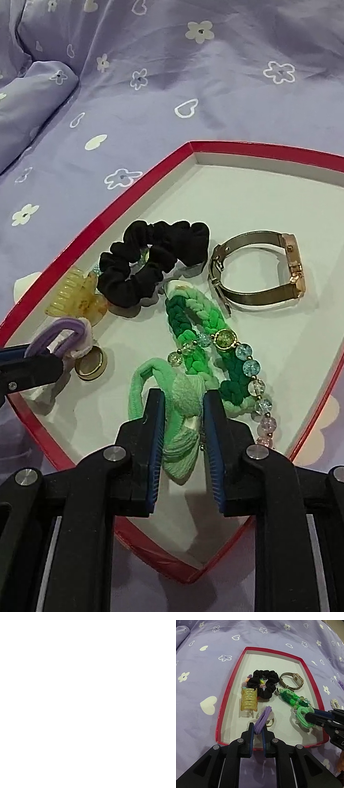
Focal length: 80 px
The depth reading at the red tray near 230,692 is 149 millimetres.
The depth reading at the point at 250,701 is 126 millimetres.
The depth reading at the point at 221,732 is 113 millimetres.
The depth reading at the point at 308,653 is 299 millimetres.
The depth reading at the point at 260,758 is 108 millimetres.
